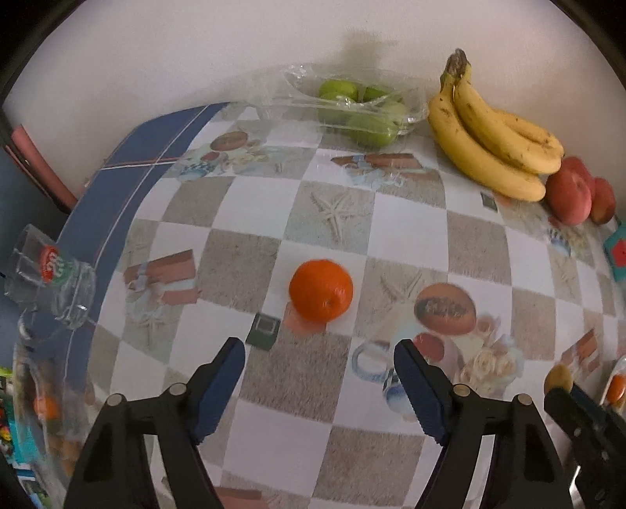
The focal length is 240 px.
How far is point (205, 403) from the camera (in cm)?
6.8
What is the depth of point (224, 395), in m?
0.082
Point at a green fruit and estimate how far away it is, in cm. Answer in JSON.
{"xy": [331, 87], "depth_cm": 23.8}
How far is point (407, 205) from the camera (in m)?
0.194
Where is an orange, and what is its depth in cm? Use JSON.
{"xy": [320, 287], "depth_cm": 13.8}
